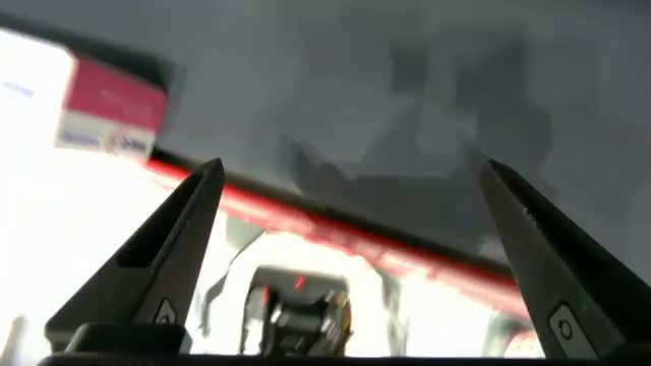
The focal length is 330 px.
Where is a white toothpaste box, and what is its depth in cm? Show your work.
Position in the image: (105, 107)
Edges: (53, 143), (89, 58)
Size in pixels = √((89 - 53)² + (143 - 58)²) = 92 px
Actual size ≈ 3.9 cm
Depth = focal length × actual size / size in pixels = 330 × 3.9 / 92 = 14.0 cm
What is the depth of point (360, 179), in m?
0.176
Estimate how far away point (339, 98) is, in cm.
17.7
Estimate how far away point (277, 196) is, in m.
0.186
